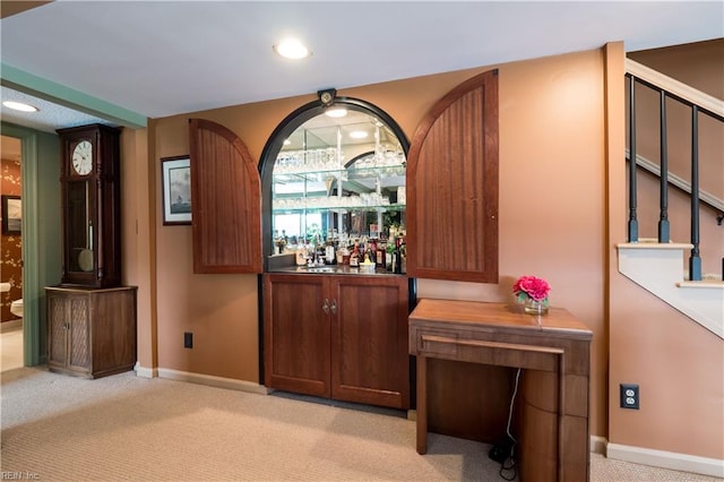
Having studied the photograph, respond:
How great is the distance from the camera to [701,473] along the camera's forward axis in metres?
1.67

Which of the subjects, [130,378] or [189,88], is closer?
[189,88]

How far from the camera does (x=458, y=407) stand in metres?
2.06

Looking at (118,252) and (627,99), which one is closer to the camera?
(627,99)

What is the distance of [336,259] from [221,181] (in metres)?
1.13

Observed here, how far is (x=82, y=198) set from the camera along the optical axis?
124 inches

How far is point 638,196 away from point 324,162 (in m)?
2.38

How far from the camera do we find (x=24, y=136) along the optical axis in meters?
3.23

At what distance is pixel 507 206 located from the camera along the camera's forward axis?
2.02 metres

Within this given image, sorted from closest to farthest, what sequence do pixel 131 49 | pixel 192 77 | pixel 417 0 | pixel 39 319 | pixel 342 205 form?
pixel 417 0, pixel 131 49, pixel 192 77, pixel 342 205, pixel 39 319

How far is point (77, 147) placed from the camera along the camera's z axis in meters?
3.17

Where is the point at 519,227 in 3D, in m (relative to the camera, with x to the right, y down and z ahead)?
(0.97, -0.08, 2.00)

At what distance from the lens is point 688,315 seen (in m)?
1.70

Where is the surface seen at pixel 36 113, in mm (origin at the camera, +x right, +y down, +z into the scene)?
(-2854, -1117, 2850)

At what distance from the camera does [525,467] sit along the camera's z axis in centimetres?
159

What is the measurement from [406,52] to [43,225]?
3.96 m

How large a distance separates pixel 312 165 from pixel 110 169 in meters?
2.02

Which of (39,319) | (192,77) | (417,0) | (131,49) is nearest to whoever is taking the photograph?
(417,0)

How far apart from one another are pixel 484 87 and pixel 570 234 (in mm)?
996

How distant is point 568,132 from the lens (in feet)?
6.25

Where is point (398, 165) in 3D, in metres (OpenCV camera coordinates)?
(0.27, -0.55, 2.39)

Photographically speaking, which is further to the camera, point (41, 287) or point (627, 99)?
point (41, 287)

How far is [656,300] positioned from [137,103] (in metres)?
3.79
